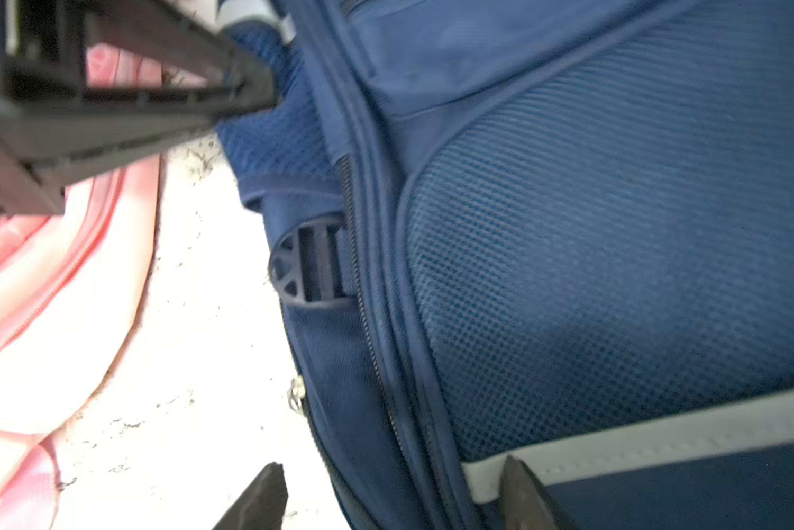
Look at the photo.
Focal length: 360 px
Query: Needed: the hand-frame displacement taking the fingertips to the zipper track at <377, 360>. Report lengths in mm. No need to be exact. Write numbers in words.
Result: Left by seven millimetres, up by twelve millimetres, forward by thirty-six millimetres.
